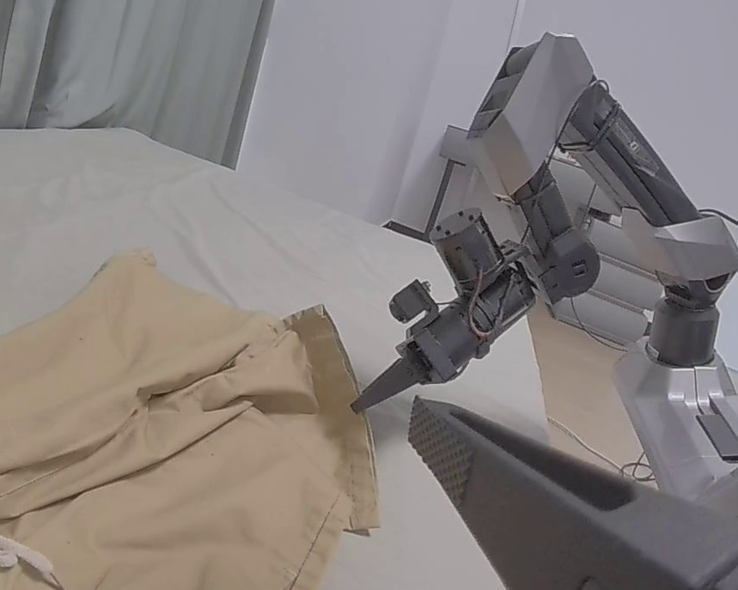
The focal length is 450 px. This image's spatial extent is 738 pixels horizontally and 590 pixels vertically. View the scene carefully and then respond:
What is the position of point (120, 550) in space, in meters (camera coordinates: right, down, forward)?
(-0.144, 0.178, 0.252)

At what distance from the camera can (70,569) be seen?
0.714 ft

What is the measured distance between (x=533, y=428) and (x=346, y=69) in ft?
6.407

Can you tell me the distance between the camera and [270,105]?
214.1cm

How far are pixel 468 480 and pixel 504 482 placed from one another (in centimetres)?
1.3

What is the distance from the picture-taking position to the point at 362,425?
1.519ft

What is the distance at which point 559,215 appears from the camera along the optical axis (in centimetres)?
45.2

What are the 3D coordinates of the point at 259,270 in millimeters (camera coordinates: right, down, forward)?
(-174, -37, 719)

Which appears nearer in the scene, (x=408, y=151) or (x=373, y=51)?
(x=373, y=51)

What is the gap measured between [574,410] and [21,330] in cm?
191.0

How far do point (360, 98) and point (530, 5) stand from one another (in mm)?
1213

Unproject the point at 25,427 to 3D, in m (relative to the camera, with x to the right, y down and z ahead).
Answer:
(-0.211, 0.100, 0.234)

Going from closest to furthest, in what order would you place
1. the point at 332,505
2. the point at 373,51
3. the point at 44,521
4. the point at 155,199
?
the point at 44,521 < the point at 332,505 < the point at 155,199 < the point at 373,51

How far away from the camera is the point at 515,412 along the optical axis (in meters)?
0.640

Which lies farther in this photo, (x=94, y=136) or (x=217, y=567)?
(x=94, y=136)

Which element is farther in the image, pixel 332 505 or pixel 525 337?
pixel 525 337

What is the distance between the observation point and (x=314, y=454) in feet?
1.352

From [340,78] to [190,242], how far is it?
1.681m

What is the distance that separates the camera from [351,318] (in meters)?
0.688

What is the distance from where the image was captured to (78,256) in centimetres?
53.0

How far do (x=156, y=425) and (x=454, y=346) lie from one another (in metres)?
0.273

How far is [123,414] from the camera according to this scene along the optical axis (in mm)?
295

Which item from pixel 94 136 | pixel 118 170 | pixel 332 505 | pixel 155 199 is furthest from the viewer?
pixel 94 136
